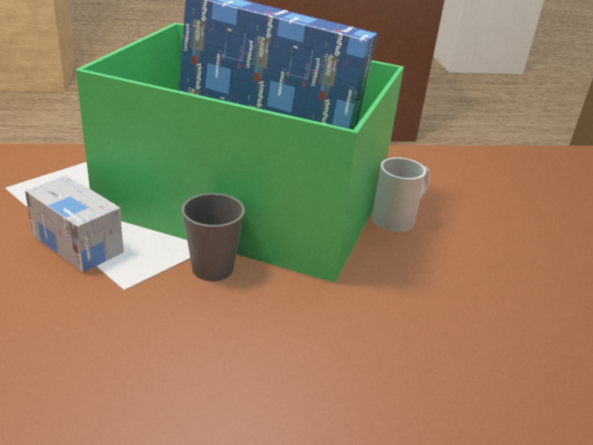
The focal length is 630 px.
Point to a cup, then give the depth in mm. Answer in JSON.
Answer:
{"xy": [213, 240], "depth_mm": 780}

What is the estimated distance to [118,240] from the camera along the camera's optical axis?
0.841 meters

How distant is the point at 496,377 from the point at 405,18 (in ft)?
6.748

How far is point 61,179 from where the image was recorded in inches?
34.14

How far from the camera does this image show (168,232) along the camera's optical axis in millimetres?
900

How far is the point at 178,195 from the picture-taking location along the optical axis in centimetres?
85.9

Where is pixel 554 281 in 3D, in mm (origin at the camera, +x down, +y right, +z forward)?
(83, 365, 887)

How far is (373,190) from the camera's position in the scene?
95.5cm

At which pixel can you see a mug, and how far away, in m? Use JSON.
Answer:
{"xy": [399, 193], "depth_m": 0.925}

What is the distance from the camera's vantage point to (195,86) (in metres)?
0.945

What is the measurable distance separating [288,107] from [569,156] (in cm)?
64.5

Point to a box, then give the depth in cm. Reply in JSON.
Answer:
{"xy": [75, 222], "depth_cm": 78.2}

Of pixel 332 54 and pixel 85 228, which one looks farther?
pixel 332 54

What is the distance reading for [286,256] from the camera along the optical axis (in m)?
0.846

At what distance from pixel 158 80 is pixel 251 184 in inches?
12.38

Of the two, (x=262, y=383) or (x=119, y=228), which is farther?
(x=119, y=228)

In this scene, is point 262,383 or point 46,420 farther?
point 262,383

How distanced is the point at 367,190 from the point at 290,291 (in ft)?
0.627

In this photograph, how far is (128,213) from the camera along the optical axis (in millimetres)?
909

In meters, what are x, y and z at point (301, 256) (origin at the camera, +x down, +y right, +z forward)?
(0.045, 0.006, 0.838)
